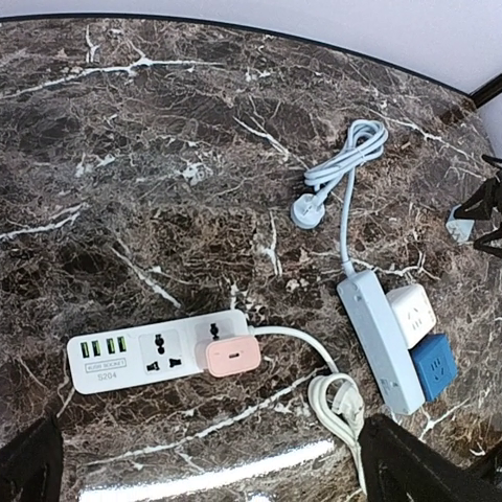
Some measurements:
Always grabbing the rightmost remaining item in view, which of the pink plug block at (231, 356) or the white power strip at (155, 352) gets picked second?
the white power strip
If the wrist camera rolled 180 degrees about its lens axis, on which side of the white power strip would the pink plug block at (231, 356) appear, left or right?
left
